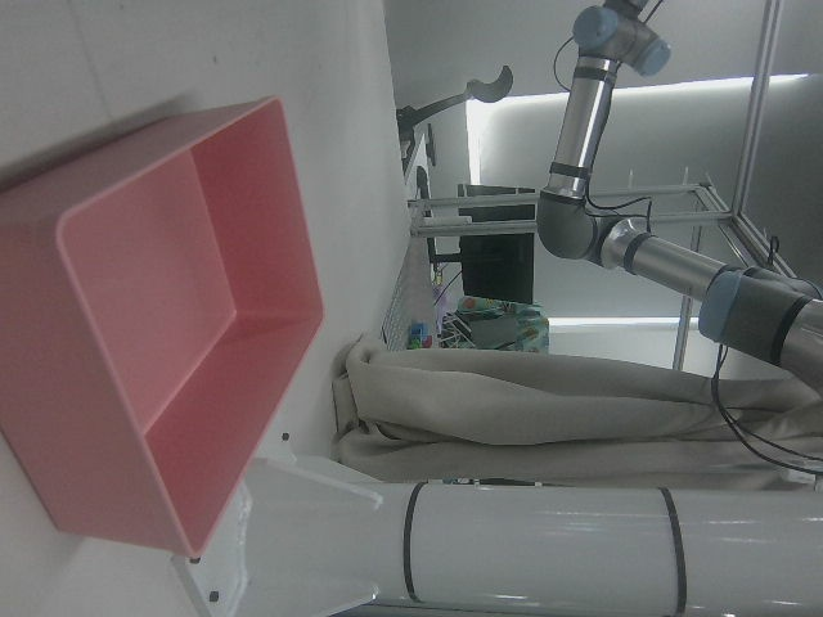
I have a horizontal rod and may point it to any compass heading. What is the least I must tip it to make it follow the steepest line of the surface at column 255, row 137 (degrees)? 90
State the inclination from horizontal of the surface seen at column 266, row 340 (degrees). 88
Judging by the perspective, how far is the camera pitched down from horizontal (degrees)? 10
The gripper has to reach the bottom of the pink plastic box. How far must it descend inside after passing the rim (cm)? 9.8
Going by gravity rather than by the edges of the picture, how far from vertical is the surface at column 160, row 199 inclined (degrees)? 89
